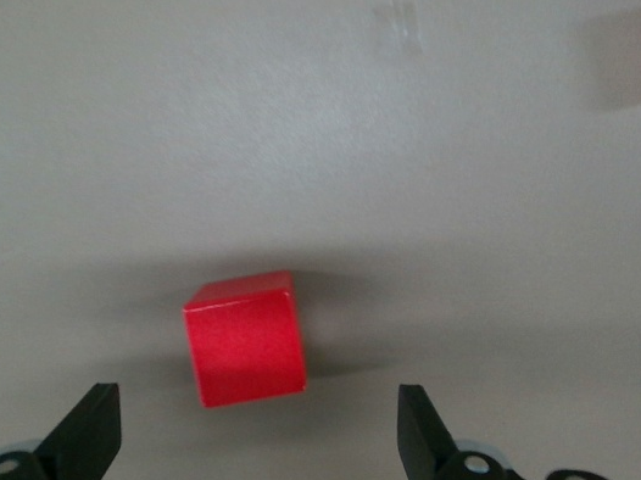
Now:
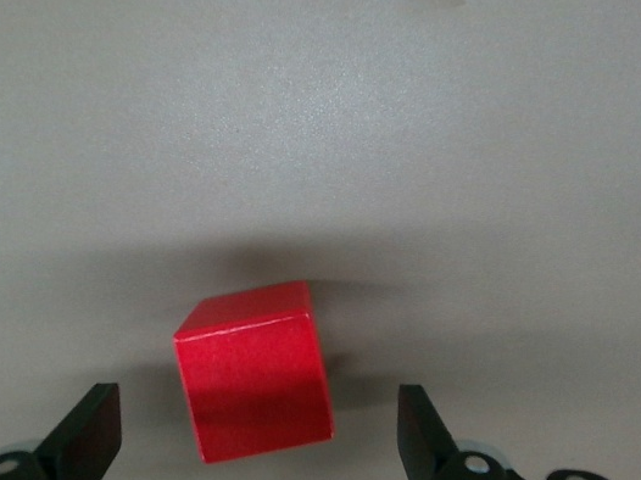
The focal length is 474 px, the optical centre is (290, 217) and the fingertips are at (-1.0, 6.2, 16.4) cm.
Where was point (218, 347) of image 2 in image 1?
[217, 317]
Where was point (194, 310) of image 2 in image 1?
[198, 289]
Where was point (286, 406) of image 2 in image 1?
[270, 363]
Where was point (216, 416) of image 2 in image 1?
[215, 371]
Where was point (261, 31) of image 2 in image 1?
[258, 68]
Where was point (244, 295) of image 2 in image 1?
[239, 279]
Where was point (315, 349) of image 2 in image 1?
[293, 318]
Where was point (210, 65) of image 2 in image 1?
[216, 94]
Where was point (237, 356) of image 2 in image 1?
[231, 324]
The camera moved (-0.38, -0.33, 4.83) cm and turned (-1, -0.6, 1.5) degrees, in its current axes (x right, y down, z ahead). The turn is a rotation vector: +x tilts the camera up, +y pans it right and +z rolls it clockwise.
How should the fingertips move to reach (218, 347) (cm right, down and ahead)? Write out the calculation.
Match in image 1: (217, 317)
Lens distortion: small
With the camera's turn undone = (217, 317) rotated by (1, 0.6, -1.5) degrees = (225, 310)
Parallax in y = 310 - 347 = -37 px
Pixels from centre = 310 - 217 = 93 px
Depth = (focal length * move down - pixels from centre * move ahead) / parallax = (474 * (-0.33) - 93 * 4.83) / (-37) = (-156.42 - 449.19) / (-37) = -605.61 / (-37) = 16.4 cm
Right of the camera = (x - centre x) * depth / focal length = (218 - 290) * 16.4 / 474 = -2.5 cm
Down from the camera = (y - centre y) * depth / focal length = (347 - 217) * 16.4 / 474 = 4.5 cm
Offset = (right, down, depth) - fingertips = (-2.5, 4.5, 16.4) - (-1.0, 6.2, 16.4) = (-1.5, -1.7, 0.0) cm
If I closed now, would that point be between the fingertips? maybe
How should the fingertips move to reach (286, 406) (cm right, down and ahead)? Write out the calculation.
Match in image 1: (270, 363)
Lens distortion: small
With the camera's turn undone = (270, 363) rotated by (1, 0.6, -1.5) degrees = (279, 354)
Parallax in y = 354 - 406 = -52 px
Pixels from centre = 354 - 217 = 137 px
Depth = (focal length * move down - pixels from centre * move ahead) / parallax = (474 * (-0.33) - 137 * 4.83) / (-52) = (-156.42 - 661.71) / (-52) = -818.13 / (-52) = 15.7 cm
Right of the camera = (x - centre x) * depth / focal length = (286 - 290) * 15.7 / 474 = -0.1 cm
Down from the camera = (y - centre y) * depth / focal length = (406 - 217) * 15.7 / 474 = 6.3 cm
Offset = (right, down, depth) - fingertips = (-0.1, 6.3, 15.7) - (-1.0, 6.2, 16.4) = (0.9, 0.1, -0.7) cm
If I closed now, would that point be between the fingertips? yes
